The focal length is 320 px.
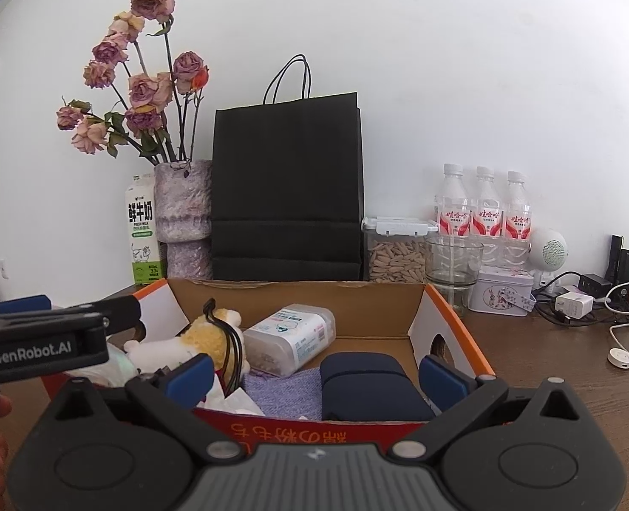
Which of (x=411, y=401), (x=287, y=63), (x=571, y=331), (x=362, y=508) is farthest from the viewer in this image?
(x=287, y=63)

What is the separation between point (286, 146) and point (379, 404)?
41.1cm

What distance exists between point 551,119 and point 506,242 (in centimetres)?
28.5

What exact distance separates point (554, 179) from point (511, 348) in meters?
0.387

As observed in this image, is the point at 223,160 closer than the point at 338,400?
No

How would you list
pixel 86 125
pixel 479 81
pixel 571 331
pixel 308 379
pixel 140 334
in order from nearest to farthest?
pixel 308 379 < pixel 140 334 < pixel 571 331 < pixel 86 125 < pixel 479 81

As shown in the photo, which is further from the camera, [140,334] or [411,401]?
[140,334]

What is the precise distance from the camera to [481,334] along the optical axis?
363mm

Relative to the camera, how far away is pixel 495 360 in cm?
29.7

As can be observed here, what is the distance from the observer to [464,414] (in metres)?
0.064

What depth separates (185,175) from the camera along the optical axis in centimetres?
51.3

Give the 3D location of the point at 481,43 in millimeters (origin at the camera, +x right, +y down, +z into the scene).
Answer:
(323, -429, 455)

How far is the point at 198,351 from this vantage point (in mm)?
242

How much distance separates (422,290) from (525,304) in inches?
8.23

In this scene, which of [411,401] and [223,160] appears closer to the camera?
[411,401]

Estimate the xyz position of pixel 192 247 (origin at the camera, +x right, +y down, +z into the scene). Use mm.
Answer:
(-228, -19, 561)

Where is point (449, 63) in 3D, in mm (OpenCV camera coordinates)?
(252, -373, 483)

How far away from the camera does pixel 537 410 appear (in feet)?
0.190

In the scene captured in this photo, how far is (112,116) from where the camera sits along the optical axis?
19.32 inches

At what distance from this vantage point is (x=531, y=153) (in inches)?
18.88

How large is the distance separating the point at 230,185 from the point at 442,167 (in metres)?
0.376

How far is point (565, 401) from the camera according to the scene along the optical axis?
60mm

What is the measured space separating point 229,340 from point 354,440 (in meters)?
0.143
